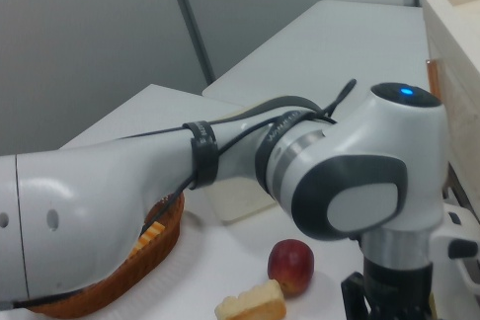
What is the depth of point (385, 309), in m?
0.67
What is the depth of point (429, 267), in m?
0.63
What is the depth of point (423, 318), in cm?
64.2
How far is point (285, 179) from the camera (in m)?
0.54
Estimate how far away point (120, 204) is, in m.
0.45
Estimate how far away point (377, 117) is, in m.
0.55
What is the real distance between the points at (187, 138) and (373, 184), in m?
0.18
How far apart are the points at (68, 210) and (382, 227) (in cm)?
29.9
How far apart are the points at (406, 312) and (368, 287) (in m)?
0.05
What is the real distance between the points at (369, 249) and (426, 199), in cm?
8.4
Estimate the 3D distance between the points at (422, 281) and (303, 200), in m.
0.19
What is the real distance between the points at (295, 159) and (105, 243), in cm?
17.9
